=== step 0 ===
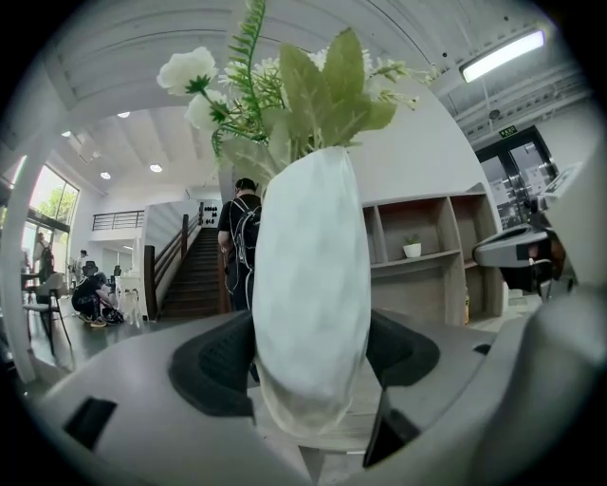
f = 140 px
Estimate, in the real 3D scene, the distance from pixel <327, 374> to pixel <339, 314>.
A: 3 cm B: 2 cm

A

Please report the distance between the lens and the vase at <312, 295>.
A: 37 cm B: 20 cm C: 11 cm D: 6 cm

D

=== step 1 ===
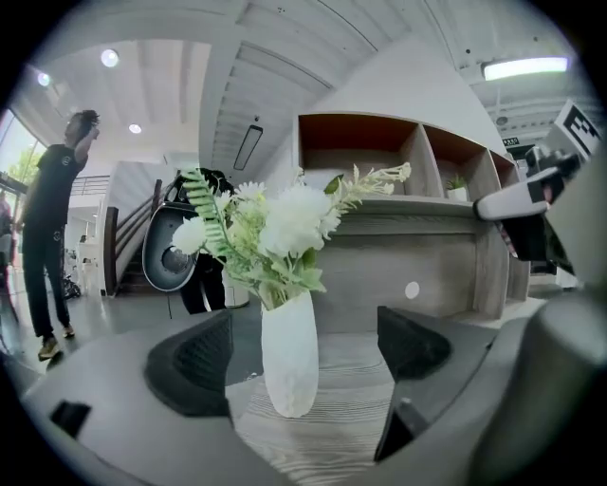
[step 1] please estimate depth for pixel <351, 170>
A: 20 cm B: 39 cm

B

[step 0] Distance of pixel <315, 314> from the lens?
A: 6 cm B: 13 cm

A

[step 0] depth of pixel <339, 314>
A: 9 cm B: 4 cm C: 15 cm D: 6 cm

D

